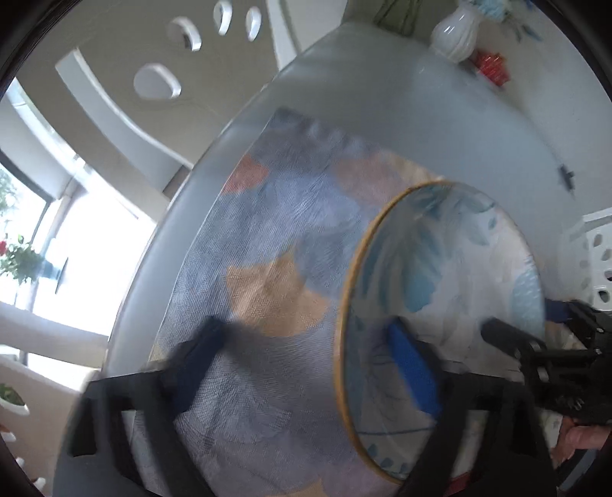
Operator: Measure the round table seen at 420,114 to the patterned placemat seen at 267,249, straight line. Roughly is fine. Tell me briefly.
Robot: It comes to 215 millimetres.
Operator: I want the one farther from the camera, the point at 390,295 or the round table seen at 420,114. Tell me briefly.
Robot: I'd go with the round table seen at 420,114.
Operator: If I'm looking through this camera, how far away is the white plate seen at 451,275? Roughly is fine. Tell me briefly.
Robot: Roughly 143 millimetres.
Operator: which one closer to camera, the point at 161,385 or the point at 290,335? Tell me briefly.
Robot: The point at 161,385, it seems.
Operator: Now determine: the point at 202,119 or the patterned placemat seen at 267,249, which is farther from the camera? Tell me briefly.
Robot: The point at 202,119 is further.
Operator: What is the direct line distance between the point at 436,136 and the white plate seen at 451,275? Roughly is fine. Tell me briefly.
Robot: Straight line: 143 millimetres.
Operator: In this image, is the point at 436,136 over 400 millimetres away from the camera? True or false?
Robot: False
